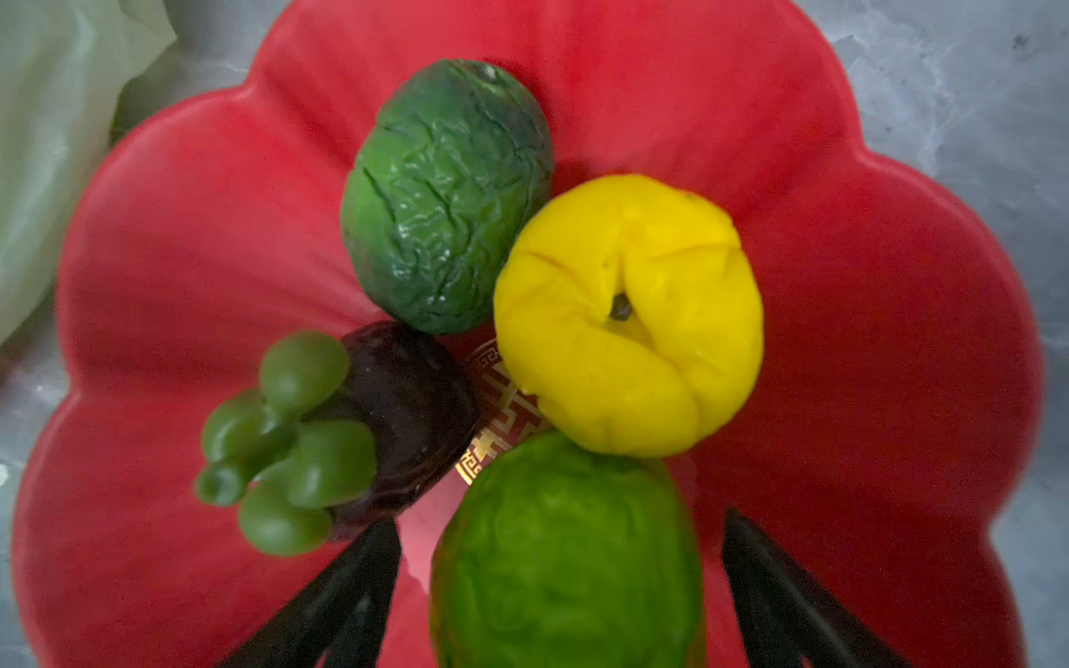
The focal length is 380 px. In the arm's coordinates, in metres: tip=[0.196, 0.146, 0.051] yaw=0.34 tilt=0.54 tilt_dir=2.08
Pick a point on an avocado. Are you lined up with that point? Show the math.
Avocado: at (446, 196)
Where the gripper would land: (553, 537)
Error right in the image: about -0.024 m
Error up in the image: about 0.079 m
Image right, in the arm's axes = (cos(yaw), sin(yaw)) = (cos(0.34), sin(0.34)) = (0.943, 0.333)
Image up, in the arm's axes = (-sin(yaw), cos(yaw)) = (-0.333, 0.943)
Move = error right * image right + error up * image up = -0.024 * (0.943, 0.333) + 0.079 * (-0.333, 0.943) = (-0.049, 0.067) m
Target = tip + move = (0.196, 0.146) + (-0.049, 0.067) = (0.147, 0.213) m
Length of the move = sqrt((-0.049)^2 + 0.067^2) = 0.083 m
Lined up (within 0.02 m)? 0.083 >= 0.02, so no
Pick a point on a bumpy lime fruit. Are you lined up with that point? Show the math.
Bumpy lime fruit: at (567, 566)
Where the gripper would land: (553, 537)
Error right in the image: about 0.004 m
Error up in the image: about 0.004 m
Image right, in the arm's axes = (cos(yaw), sin(yaw)) = (cos(0.34), sin(0.34)) = (0.943, 0.333)
Image up, in the arm's axes = (-sin(yaw), cos(yaw)) = (-0.333, 0.943)
Move = error right * image right + error up * image up = 0.004 * (0.943, 0.333) + 0.004 * (-0.333, 0.943) = (0.002, 0.005) m
Target = tip + move = (0.196, 0.146) + (0.002, 0.005) = (0.198, 0.151) m
Length of the move = sqrt(0.002^2 + 0.005^2) = 0.005 m
Lined up (within 0.02 m)? 0.005 < 0.02, so yes
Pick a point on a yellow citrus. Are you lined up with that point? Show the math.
Yellow citrus: at (631, 312)
Where the gripper would land: (553, 537)
Error right in the image: about 0.018 m
Error up in the image: about 0.052 m
Image right, in the arm's axes = (cos(yaw), sin(yaw)) = (cos(0.34), sin(0.34)) = (0.943, 0.333)
Image up, in the arm's axes = (-sin(yaw), cos(yaw)) = (-0.333, 0.943)
Move = error right * image right + error up * image up = 0.018 * (0.943, 0.333) + 0.052 * (-0.333, 0.943) = (0.000, 0.055) m
Target = tip + move = (0.196, 0.146) + (0.000, 0.055) = (0.196, 0.201) m
Length of the move = sqrt(0.000^2 + 0.055^2) = 0.055 m
Lined up (within 0.02 m)? 0.055 >= 0.02, so no
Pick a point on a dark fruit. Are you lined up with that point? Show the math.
Dark fruit: at (405, 416)
Where the gripper would land: (553, 537)
Error right in the image: about -0.037 m
Error up in the image: about 0.029 m
Image right, in the arm's axes = (cos(yaw), sin(yaw)) = (cos(0.34), sin(0.34)) = (0.943, 0.333)
Image up, in the arm's axes = (-sin(yaw), cos(yaw)) = (-0.333, 0.943)
Move = error right * image right + error up * image up = -0.037 * (0.943, 0.333) + 0.029 * (-0.333, 0.943) = (-0.045, 0.015) m
Target = tip + move = (0.196, 0.146) + (-0.045, 0.015) = (0.151, 0.161) m
Length of the move = sqrt((-0.045)^2 + 0.015^2) = 0.047 m
Lined up (within 0.02 m)? 0.047 >= 0.02, so no
